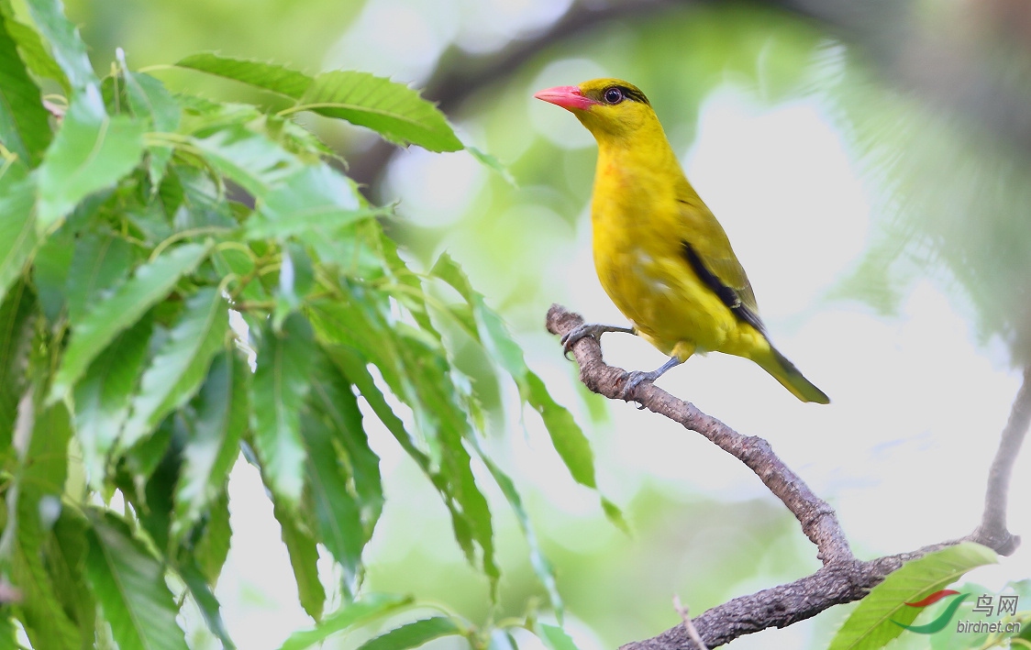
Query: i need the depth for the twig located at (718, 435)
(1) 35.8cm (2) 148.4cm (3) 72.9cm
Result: (3)
